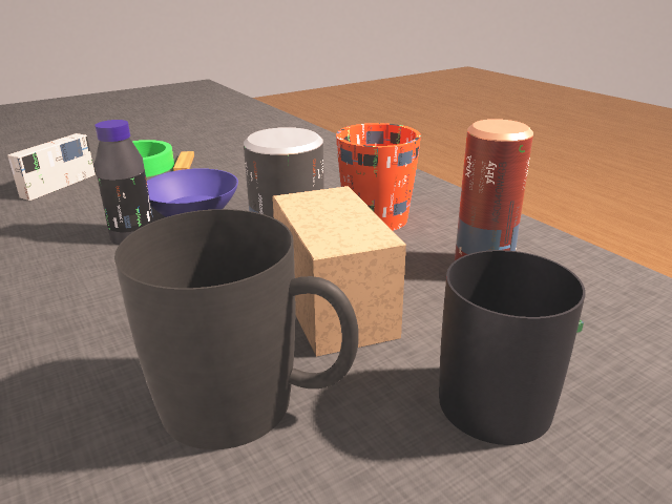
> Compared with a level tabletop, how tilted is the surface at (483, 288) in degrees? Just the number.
89
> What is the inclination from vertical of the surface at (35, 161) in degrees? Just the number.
0
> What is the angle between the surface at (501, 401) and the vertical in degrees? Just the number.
2
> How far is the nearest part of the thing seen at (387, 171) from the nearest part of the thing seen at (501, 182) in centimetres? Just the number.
7.6
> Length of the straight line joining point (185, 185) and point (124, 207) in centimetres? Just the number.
13.2
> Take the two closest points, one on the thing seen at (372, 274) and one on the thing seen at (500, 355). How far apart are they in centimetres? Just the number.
5.1
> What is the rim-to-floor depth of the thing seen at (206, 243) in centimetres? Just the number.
11.4
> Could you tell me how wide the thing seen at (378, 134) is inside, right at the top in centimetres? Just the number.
7.8
